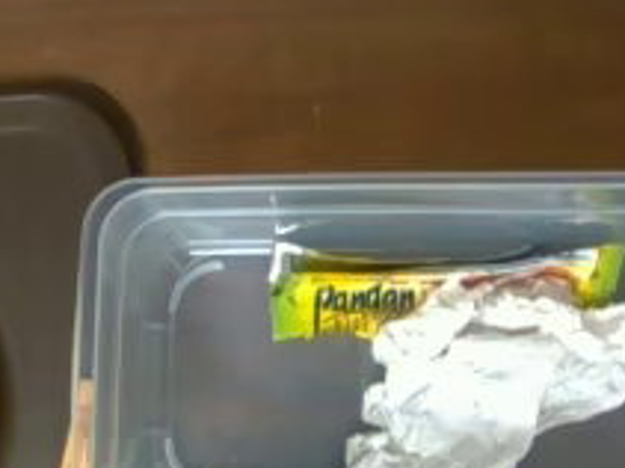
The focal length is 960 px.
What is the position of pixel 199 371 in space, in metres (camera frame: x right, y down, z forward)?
(-0.050, 0.060, 0.419)

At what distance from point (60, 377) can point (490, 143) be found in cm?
21.6

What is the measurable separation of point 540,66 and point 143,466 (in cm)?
24.3

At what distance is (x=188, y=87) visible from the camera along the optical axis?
0.45m

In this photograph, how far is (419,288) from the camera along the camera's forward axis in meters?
0.40

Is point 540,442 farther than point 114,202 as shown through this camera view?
Yes

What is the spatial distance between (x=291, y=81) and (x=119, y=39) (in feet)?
0.28

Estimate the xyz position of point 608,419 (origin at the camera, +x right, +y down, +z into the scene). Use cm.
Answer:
(11.4, 7.4, 41.5)

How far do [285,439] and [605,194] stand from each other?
6.27 inches

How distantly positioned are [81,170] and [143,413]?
0.12 meters

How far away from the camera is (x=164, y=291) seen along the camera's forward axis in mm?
411

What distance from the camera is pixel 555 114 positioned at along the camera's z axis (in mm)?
444

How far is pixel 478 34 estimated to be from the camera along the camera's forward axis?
45.1 centimetres

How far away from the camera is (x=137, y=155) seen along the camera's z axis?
441mm

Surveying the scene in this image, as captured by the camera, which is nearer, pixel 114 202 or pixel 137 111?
pixel 114 202

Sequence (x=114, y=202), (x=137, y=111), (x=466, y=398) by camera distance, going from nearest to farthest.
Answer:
(x=114, y=202) → (x=466, y=398) → (x=137, y=111)

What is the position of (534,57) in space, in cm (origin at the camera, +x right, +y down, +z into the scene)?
(9.4, -7.7, 44.9)

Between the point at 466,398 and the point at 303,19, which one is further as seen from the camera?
the point at 303,19

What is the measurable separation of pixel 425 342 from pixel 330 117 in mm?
112

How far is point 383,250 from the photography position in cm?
39.9

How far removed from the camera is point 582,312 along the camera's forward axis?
400 millimetres

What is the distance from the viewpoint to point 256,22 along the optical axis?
0.45 meters

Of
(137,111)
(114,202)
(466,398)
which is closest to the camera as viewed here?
(114,202)
